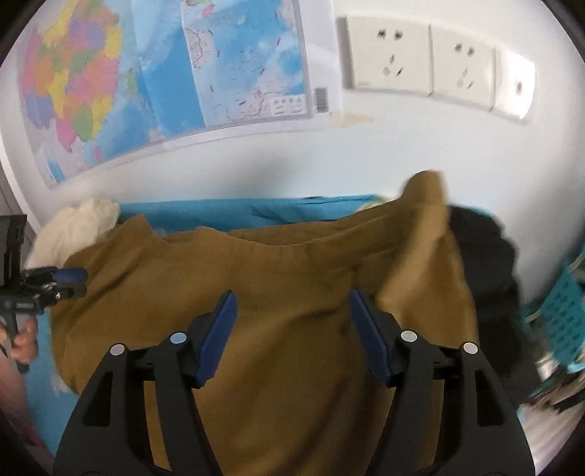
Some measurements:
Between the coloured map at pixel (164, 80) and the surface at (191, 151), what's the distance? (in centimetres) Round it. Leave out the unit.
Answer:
11
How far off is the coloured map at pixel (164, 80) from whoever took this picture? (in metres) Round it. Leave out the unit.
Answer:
0.20
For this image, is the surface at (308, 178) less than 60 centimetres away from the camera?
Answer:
Yes.
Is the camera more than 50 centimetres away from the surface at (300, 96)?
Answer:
No.
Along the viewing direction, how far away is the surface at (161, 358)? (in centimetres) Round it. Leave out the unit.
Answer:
6
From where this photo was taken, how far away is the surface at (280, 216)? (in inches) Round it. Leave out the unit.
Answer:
12
